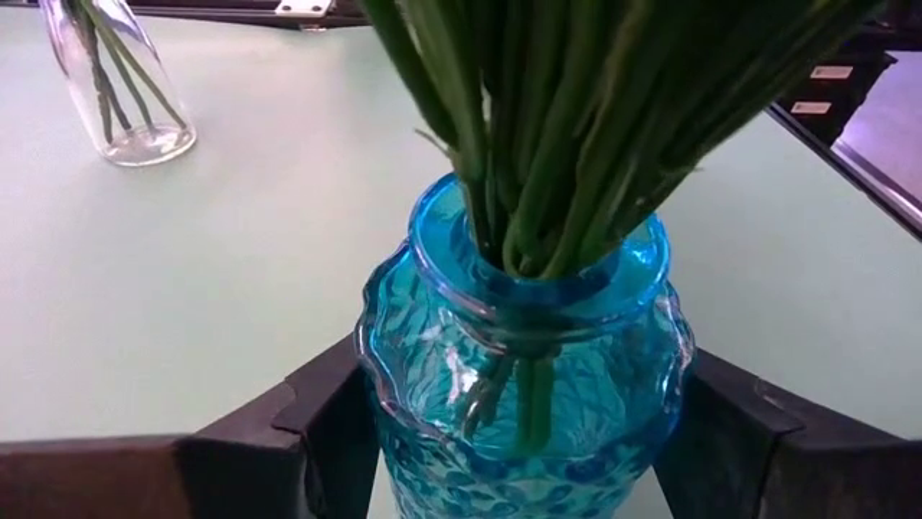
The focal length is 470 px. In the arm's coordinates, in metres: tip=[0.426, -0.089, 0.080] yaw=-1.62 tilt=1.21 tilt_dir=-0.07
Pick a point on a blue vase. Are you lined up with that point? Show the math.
Blue vase: pixel (594, 325)
Spot straight below the gripper: (480, 499)
Error right in the picture ≈ 0.005 m
Error up in the picture ≈ -0.027 m (measured parallel to the ground, though from here the point appears above the landing spot)
Picture right, in the arm's axes = (cos(yaw), sin(yaw)) = (cos(-1.62), sin(-1.62)) = (-0.049, -0.999)
Picture up, in the arm's axes = (-sin(yaw), cos(yaw)) = (0.999, -0.049)
Move = error right × picture right + error up × picture up = 0.005 × (-0.049, -0.999) + (-0.027) × (0.999, -0.049) = (-0.027, -0.004) m
New position = tip + move = (0.426, -0.089) + (-0.027, -0.004) = (0.399, -0.093) m
Distance to move = √((-0.027)² + (-0.004)²) = 0.027 m
Lined up (within 0.02 m)? 0.027 ≥ 0.02, so no
